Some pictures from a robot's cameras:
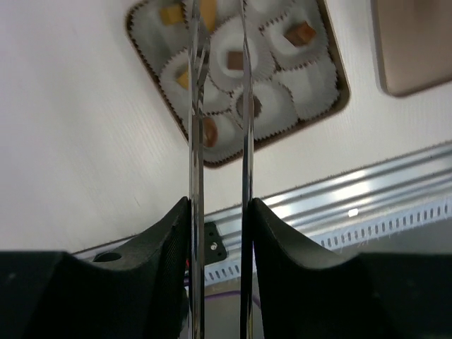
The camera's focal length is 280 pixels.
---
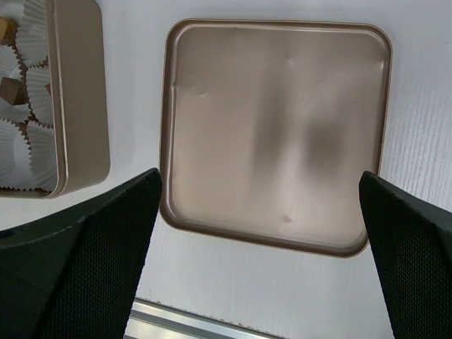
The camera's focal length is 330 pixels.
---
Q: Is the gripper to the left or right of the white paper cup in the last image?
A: right
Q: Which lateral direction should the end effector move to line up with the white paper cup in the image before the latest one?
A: right
